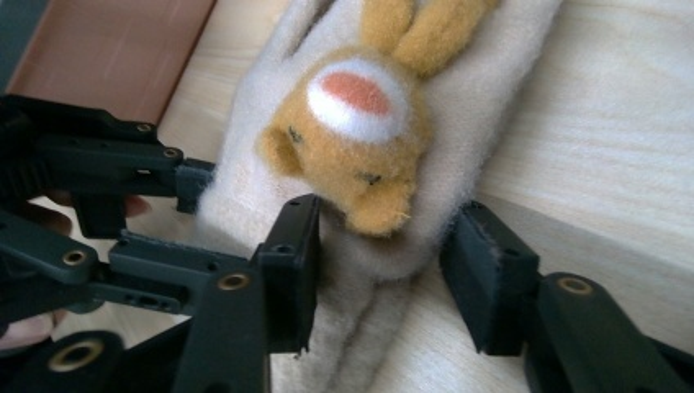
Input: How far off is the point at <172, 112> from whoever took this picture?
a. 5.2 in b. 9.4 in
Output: b
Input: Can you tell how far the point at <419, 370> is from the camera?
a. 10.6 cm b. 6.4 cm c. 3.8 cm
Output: a
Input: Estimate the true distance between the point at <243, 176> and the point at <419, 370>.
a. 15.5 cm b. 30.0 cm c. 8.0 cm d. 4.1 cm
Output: c
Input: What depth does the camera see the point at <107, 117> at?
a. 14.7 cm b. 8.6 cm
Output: a
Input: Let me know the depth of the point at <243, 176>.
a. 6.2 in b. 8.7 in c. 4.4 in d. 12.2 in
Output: c
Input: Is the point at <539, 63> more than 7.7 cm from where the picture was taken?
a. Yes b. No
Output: a
